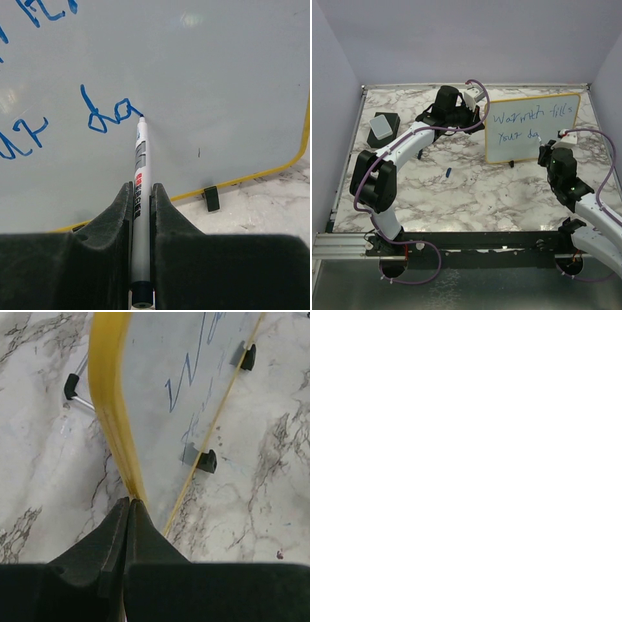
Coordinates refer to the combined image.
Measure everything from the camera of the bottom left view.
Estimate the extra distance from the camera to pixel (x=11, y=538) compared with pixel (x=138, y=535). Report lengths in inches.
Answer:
7.7 inches
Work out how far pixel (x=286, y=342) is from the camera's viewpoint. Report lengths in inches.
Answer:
17.4 inches
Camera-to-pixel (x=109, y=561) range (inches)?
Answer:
3.2 inches
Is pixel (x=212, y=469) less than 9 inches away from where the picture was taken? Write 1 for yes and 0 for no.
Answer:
0
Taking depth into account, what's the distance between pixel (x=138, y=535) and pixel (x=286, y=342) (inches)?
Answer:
16.8 inches
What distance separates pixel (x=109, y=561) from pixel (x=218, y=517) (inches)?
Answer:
11.5 inches
